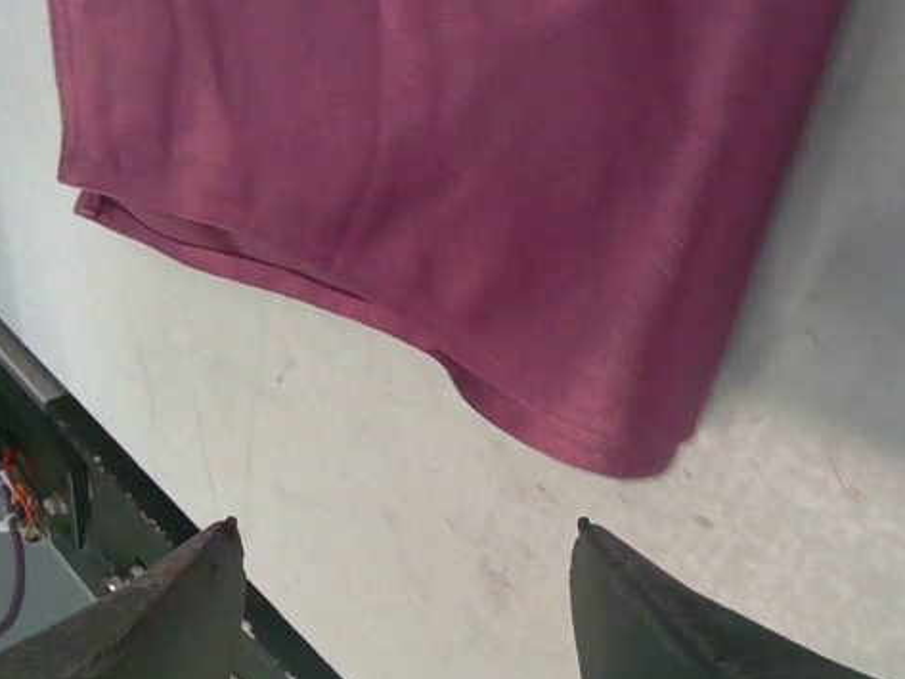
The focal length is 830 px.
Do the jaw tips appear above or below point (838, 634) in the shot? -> above
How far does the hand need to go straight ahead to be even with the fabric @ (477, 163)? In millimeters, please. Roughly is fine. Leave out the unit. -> 80
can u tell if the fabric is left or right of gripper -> right
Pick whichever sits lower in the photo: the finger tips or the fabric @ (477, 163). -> the finger tips
